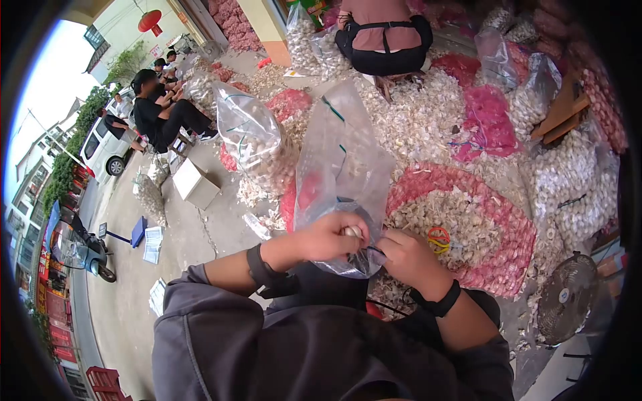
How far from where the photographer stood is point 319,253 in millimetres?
285

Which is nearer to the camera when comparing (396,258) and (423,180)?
(396,258)

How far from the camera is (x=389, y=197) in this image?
2.791 ft

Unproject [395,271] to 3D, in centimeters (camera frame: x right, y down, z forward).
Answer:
(12.0, 11.5, 30.0)

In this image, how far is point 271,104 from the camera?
4.965 ft

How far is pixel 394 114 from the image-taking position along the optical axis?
3.640 ft

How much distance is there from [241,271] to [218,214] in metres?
1.080

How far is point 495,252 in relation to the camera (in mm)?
582

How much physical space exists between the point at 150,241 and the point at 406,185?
8.512ft

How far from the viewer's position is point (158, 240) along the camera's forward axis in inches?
67.02

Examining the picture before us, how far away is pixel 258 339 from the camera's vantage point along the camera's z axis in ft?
0.589

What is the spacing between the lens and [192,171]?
1.181 m

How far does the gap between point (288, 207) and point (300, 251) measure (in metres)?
0.749

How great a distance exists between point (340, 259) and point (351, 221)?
2.75 inches

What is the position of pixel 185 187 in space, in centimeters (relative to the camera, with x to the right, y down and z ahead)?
(-88.6, -7.9, 113.7)

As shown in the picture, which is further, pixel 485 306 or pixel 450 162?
pixel 450 162

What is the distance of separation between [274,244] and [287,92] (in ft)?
5.216

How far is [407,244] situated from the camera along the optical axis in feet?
0.960

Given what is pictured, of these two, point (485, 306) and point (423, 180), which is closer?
point (485, 306)

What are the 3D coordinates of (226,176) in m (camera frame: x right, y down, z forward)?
(-0.677, -0.167, 1.369)

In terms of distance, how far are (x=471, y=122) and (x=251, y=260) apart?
51.52 inches
